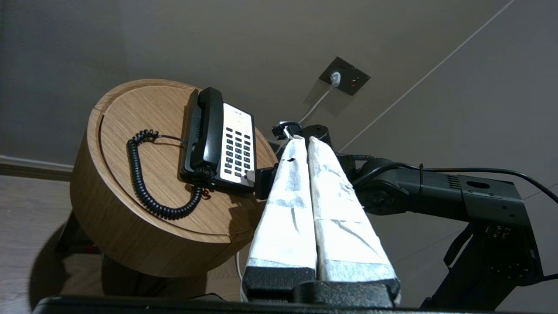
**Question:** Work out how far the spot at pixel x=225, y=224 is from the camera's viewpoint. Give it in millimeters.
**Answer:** About 502 millimeters from the camera.

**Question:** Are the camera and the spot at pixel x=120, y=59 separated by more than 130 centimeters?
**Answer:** no

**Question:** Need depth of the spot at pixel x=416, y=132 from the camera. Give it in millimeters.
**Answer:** Estimated at 1011 millimeters.

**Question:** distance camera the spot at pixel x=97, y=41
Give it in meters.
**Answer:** Depth: 0.606 meters.

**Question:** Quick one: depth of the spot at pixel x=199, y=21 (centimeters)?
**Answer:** It's roughly 63.8 centimeters from the lens.

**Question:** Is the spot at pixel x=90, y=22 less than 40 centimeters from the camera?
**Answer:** no

